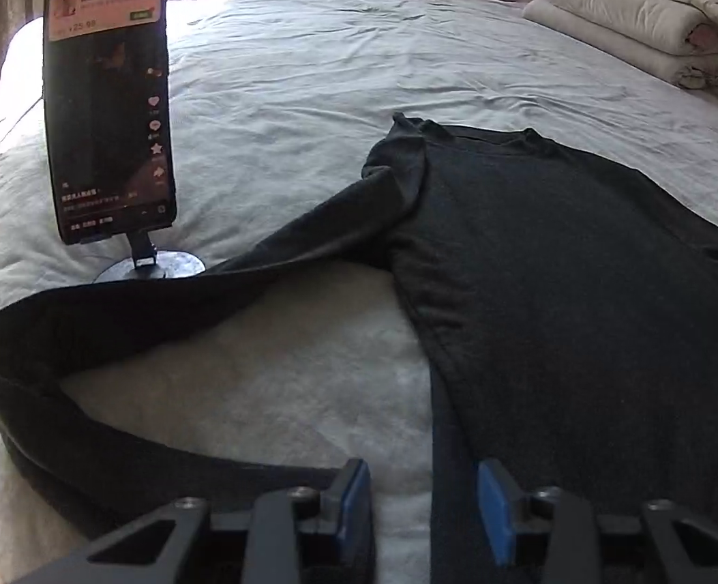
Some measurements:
(1) Which is more close to camera, point <162, 221> or the dark sweater at <600, 306>? Answer in JSON.
Solution: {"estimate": "point <162, 221>"}
(2) How much farther than point <28, 488> is point <163, 59> from the camera? Report lengths in m. Answer in JSON.
Solution: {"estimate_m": 0.068}
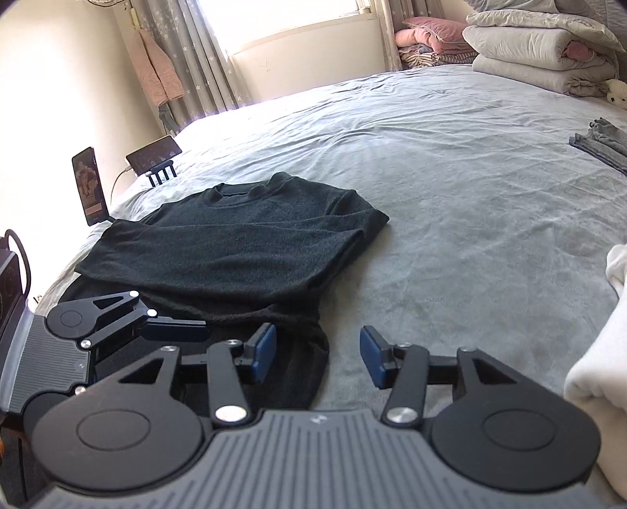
(3) Which is more close to camera, point <519, 129> or the bed at <451, 165>? Answer in JSON.
Solution: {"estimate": "bed at <451, 165>"}
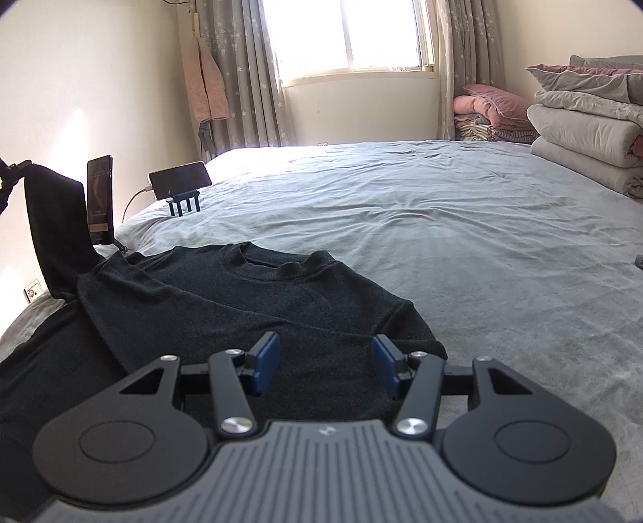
(4) Which is more close to camera, the dark sweater at <241, 306> or point <175, 83>? Answer in JSON.
Solution: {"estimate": "dark sweater at <241, 306>"}
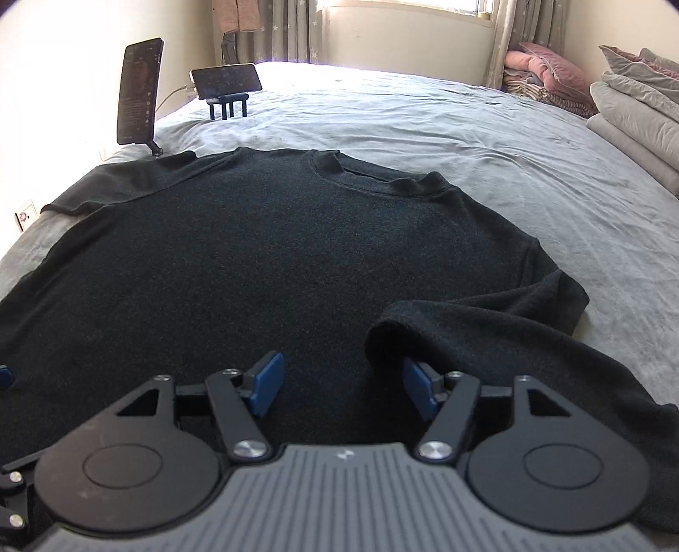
(5) Which is more close to camera, the pale grey bed sheet at <467, 140> or point <110, 90>? Answer in JSON.
Solution: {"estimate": "pale grey bed sheet at <467, 140>"}
